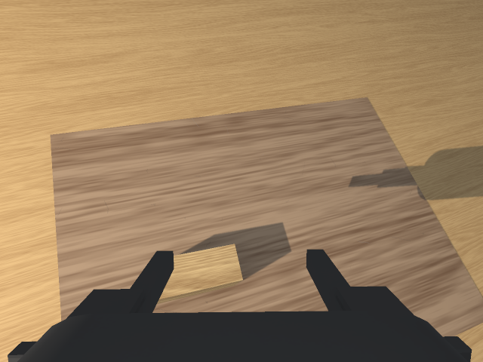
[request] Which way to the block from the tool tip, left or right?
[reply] left
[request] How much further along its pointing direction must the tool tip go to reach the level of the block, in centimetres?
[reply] 8.3 cm
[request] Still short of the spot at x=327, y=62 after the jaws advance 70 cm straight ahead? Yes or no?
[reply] no
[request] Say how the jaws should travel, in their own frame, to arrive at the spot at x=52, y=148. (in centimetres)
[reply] left by 19.7 cm, up by 5.0 cm and forward by 16.5 cm
